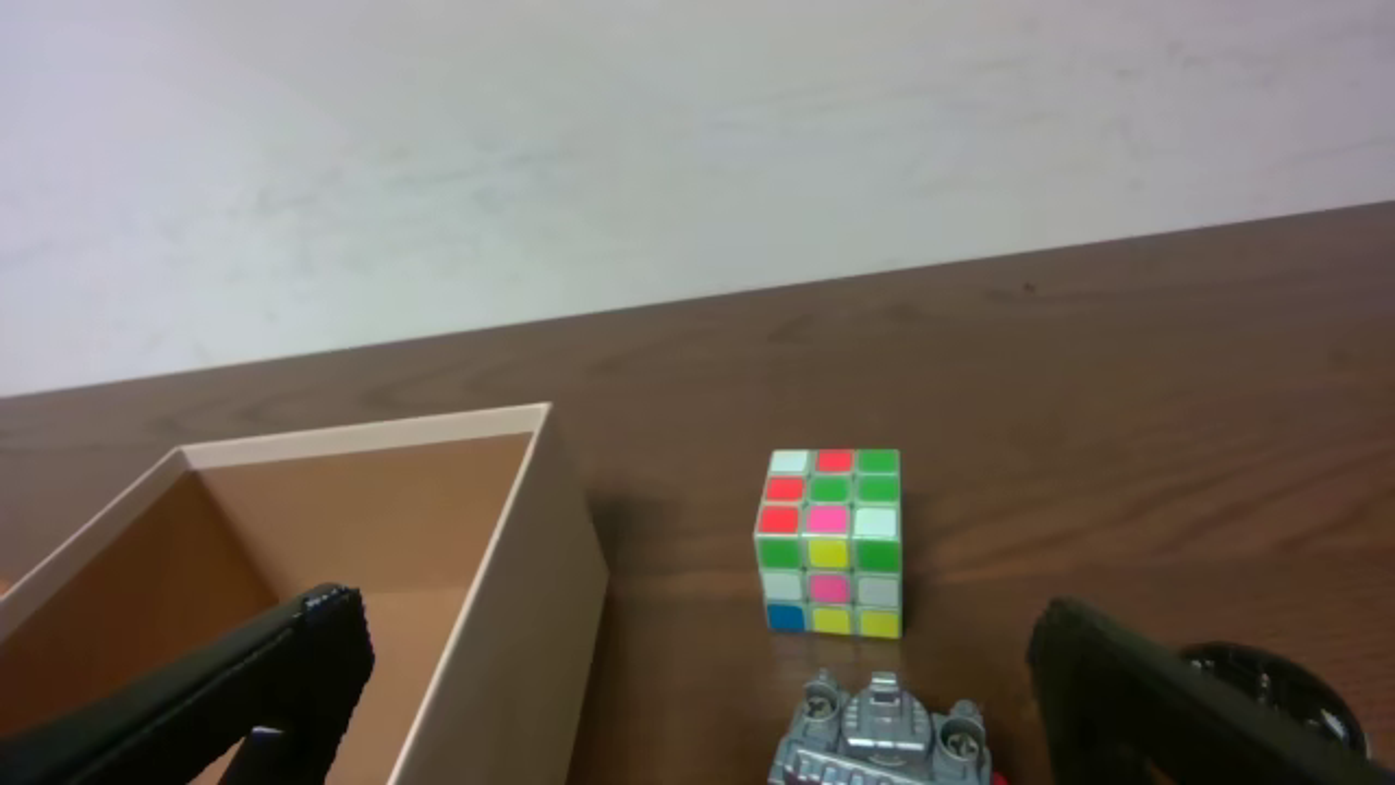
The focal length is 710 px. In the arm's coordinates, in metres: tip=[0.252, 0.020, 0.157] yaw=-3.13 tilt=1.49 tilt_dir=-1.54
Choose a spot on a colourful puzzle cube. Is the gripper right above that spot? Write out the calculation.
Colourful puzzle cube: pixel (831, 541)
Spot straight below the gripper: below the image
Offset right in the image ≈ 0.028 m
Offset up in the image ≈ 0.139 m
Image right, in the arm's axes = (cos(yaw), sin(yaw)) = (cos(-3.13), sin(-3.13)) = (-1.000, -0.012)
Image up, in the arm's axes = (-sin(yaw), cos(yaw)) = (0.012, -1.000)
Move = offset right · image right + offset up · image up = 0.028 · (-1.000, -0.012) + 0.139 · (0.012, -1.000) = (-0.026, -0.139) m
Goal = tip + move = (0.252, 0.020) + (-0.026, -0.139) = (0.226, -0.119) m
Distance to move = √((-0.026)² + (-0.139)²) = 0.141 m
Lined up (within 0.02 m)? 0.141 ≥ 0.02, so no
